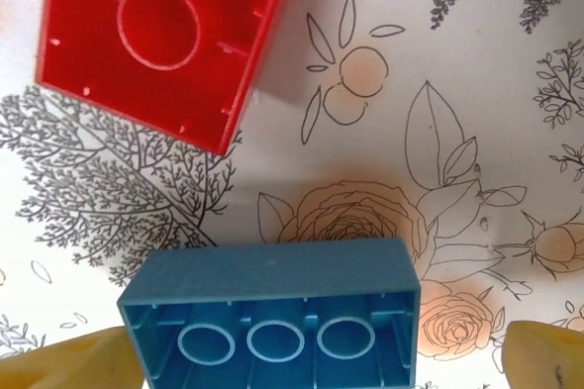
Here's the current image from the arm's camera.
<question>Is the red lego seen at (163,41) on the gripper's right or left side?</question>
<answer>left</answer>
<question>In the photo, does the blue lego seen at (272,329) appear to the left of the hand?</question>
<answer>Yes</answer>
